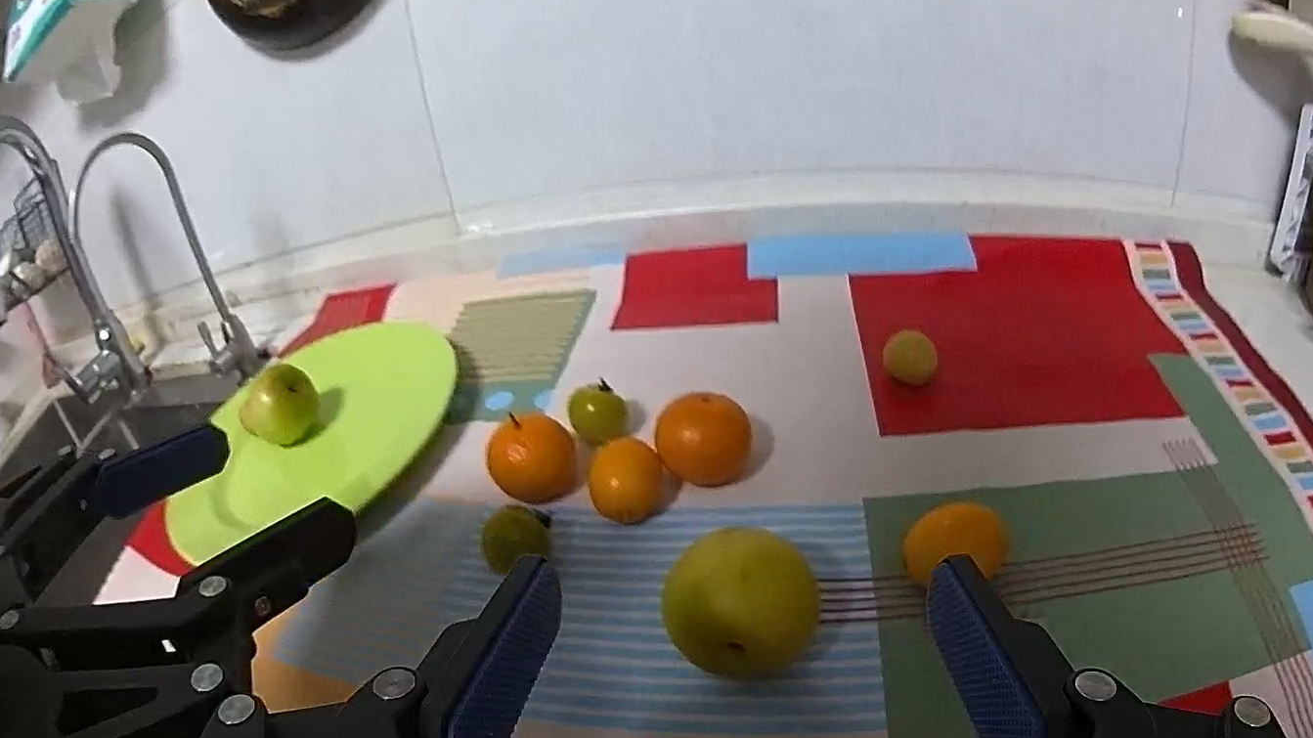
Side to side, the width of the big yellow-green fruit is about 1.9 inches.
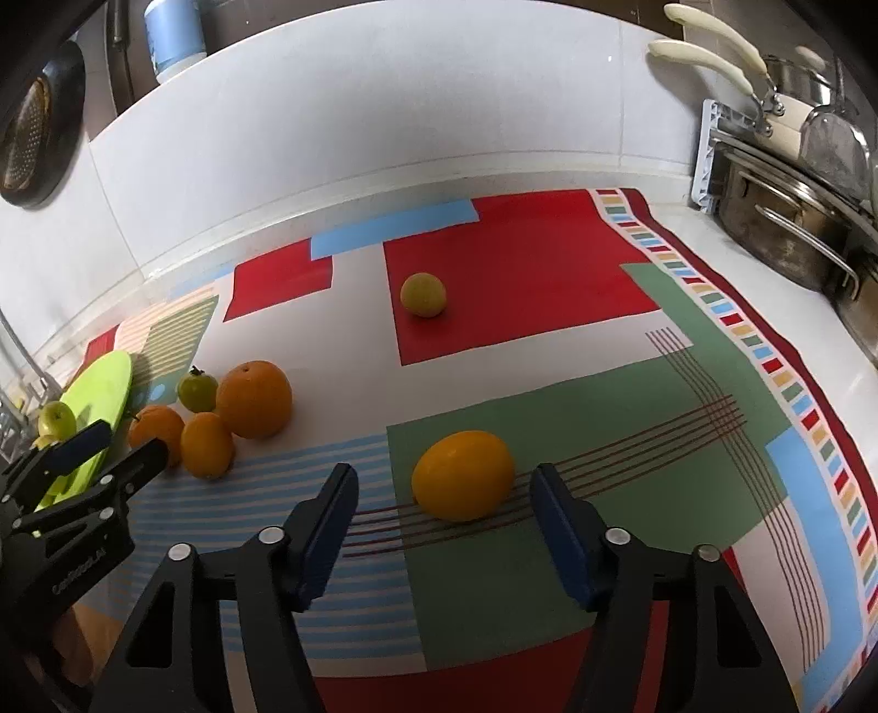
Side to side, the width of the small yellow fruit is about 1.2 inches.
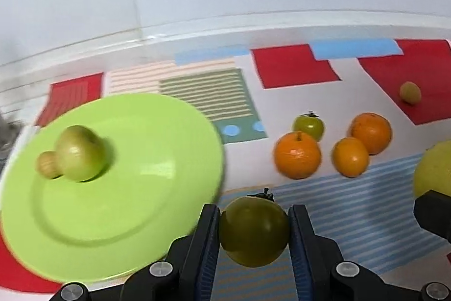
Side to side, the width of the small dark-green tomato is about 1.1 inches.
